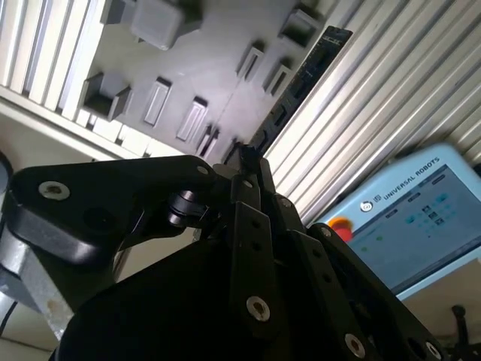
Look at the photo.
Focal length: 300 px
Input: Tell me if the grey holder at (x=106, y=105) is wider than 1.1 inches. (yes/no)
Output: Yes
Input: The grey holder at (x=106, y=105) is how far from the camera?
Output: Somewhere near 13.4 inches.
